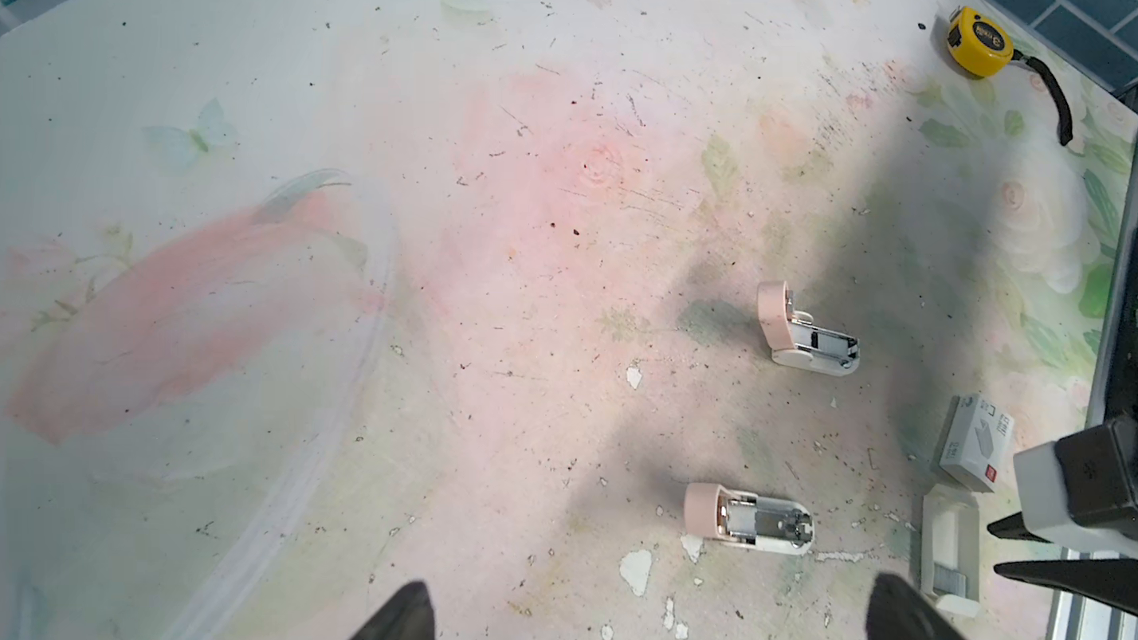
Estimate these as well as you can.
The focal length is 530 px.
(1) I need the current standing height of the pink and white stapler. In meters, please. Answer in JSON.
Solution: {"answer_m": 0.060}
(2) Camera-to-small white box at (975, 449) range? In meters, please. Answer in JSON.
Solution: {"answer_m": 0.356}
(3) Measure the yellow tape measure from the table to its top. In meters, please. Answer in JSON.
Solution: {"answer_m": 0.028}
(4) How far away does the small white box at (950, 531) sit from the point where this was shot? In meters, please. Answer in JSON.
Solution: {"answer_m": 0.339}
